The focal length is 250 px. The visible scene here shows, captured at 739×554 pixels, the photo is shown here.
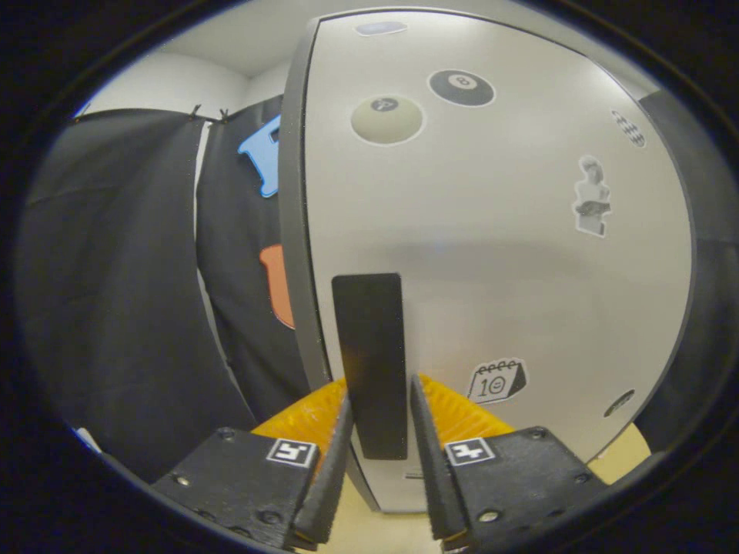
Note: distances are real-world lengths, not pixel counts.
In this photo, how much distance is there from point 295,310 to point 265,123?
927mm

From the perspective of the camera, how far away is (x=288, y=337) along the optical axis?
2.578 ft

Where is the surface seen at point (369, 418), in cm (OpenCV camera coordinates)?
(-0.1, 9.4, 12.1)

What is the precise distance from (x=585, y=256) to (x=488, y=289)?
8.3 centimetres

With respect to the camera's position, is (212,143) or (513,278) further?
(212,143)

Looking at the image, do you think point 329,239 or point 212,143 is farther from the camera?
point 212,143

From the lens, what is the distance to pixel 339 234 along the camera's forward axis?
0.497 feet

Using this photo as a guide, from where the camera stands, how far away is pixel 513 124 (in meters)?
0.11

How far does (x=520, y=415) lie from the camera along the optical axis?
14.5cm

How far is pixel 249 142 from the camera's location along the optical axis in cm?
70.4

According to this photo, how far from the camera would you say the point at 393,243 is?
14.6cm

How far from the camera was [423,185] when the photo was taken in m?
0.14

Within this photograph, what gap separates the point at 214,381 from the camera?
0.72 meters

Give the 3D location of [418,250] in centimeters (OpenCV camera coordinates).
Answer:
(2.9, -1.8, 14.3)

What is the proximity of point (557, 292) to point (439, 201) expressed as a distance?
0.344 ft

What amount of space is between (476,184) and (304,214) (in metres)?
0.11

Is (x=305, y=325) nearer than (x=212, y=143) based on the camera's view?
Yes
